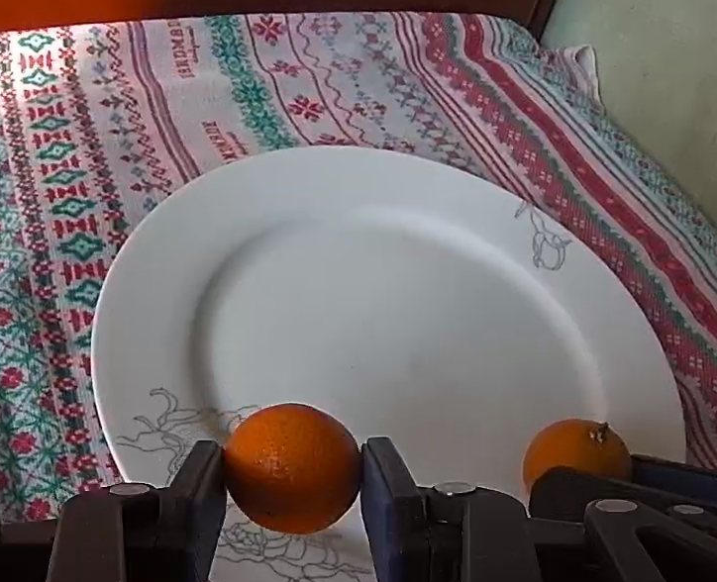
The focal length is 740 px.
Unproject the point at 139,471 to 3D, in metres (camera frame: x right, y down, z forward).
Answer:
(-0.058, 0.048, 0.187)

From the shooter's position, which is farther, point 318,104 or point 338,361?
point 318,104

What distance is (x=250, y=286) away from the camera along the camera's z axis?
25.3cm

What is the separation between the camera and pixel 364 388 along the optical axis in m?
0.238

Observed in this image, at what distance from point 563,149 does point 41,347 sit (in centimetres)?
27.1

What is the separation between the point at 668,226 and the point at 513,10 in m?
0.182

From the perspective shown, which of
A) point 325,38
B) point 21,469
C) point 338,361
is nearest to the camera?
point 21,469

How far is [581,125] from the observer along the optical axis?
384 mm

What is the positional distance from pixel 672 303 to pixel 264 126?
198 millimetres

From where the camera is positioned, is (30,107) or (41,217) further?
(30,107)

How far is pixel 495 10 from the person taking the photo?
0.430 meters

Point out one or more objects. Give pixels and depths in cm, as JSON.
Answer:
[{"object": "orange", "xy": [292, 468], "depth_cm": 13.9}, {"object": "white plate", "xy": [545, 231], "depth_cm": 30.1}]

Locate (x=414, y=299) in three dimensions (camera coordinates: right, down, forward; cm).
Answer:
(2.0, 0.3, 27.0)

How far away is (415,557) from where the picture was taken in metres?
0.103

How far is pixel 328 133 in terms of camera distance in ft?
1.079

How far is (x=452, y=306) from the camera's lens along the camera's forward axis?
272 mm

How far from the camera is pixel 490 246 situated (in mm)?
295

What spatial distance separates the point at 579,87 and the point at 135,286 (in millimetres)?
324
